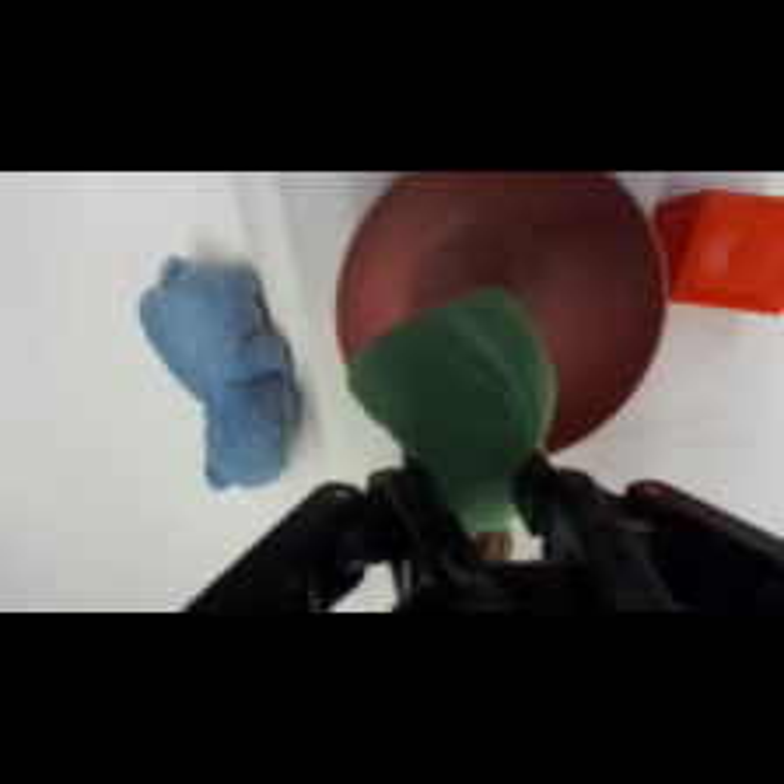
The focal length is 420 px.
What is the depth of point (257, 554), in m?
0.089
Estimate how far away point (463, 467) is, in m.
0.138
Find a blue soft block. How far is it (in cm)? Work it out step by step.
Position in the image: (225, 362)
Opposite edges: (181, 259), (275, 478)
Apparent size = sqrt((275 - 181)^2 + (478 - 259)^2) = 238 px
True size ≈ 15.2 cm
Distance from the camera = focal length * true size / apparent size = 420 * 15.2 / 238 = 26.8 cm
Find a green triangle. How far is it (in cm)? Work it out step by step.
Position in the image: (460, 400)
Opposite edges: (408, 318), (525, 457)
Apparent size = sqrt((525 - 408)^2 + (457 - 318)^2) = 182 px
True size ≈ 6.2 cm
Distance from the camera = focal length * true size / apparent size = 420 * 6.2 / 182 = 14.3 cm
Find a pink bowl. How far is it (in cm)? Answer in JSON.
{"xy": [544, 264], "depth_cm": 27.1}
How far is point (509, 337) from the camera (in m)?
0.147
